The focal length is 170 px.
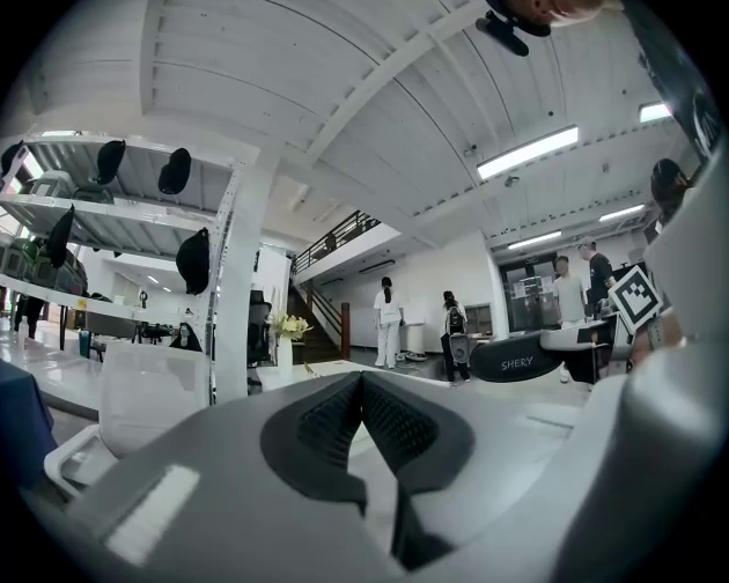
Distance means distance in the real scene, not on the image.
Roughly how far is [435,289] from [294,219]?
565.6cm

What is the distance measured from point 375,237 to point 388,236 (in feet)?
1.172

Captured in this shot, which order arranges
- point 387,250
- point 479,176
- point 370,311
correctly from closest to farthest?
point 479,176 < point 387,250 < point 370,311

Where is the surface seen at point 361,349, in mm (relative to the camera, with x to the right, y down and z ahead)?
(-85, 1747, 5044)

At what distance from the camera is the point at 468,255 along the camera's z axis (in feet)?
10.768

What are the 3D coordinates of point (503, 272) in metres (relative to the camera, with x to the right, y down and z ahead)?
(4.489, -0.602, 4.740)

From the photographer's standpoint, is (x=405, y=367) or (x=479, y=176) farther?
(x=405, y=367)

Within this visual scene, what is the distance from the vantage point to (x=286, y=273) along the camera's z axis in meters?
3.260

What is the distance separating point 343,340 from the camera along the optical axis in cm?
394.7

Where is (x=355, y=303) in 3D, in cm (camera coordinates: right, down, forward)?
(-27.5, 38.5, 546.4)

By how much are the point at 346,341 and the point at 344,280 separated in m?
2.579

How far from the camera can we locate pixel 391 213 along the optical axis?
2.632 m

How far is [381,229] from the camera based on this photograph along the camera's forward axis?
11.449 ft

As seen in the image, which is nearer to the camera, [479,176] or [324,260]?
[479,176]

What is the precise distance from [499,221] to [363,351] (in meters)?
4.667

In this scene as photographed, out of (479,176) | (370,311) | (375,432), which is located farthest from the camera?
(370,311)

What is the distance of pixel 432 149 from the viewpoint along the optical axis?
1595 mm

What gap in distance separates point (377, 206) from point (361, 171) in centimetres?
59.1

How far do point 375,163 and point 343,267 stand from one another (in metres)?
3.178

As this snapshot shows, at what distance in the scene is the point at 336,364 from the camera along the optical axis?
3.513 feet

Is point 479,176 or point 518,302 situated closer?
point 479,176

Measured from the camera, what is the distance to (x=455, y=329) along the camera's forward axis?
8.534ft

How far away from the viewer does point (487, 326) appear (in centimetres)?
280.4
